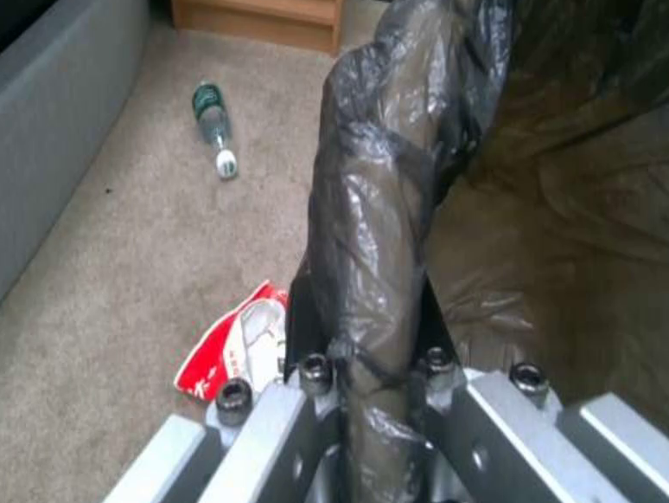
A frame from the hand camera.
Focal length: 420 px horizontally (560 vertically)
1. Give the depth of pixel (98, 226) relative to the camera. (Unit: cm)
65.9
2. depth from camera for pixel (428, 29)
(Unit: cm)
12.7
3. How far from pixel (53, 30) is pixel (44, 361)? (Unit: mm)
324
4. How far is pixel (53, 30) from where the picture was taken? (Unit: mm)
539
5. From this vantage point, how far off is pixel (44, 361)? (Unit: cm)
51.7
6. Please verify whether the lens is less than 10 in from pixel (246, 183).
No.
